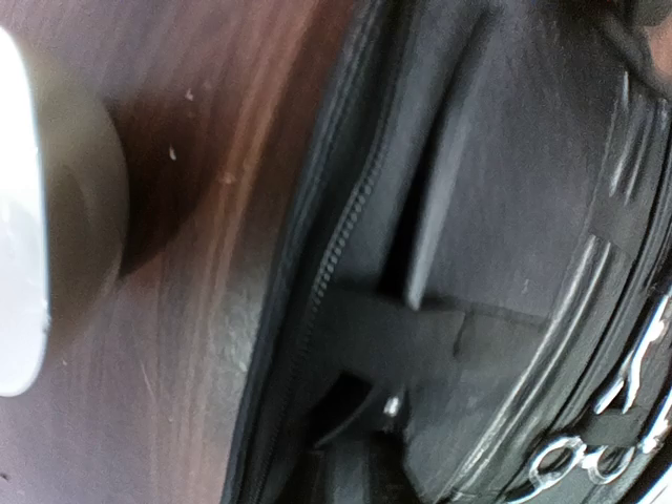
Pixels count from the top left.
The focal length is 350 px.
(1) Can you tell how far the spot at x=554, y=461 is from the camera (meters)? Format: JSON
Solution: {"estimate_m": 0.12}
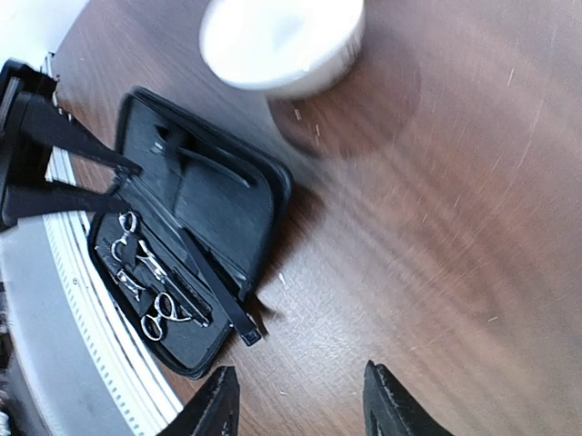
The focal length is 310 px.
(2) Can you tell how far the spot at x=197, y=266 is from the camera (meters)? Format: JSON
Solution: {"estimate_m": 0.24}
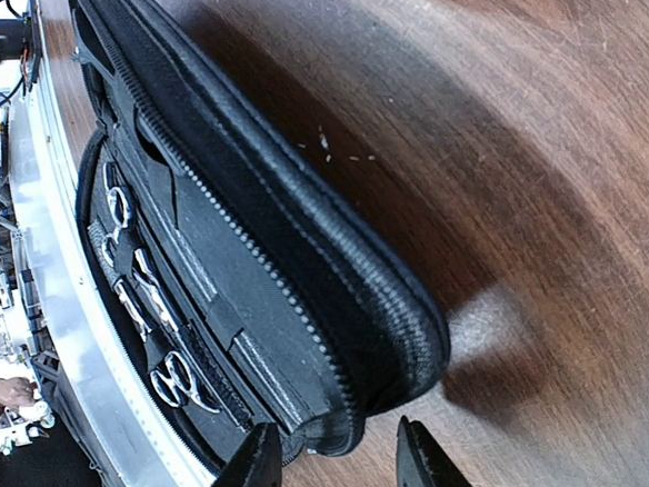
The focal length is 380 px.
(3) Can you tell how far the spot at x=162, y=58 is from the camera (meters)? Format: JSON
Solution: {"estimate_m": 0.09}
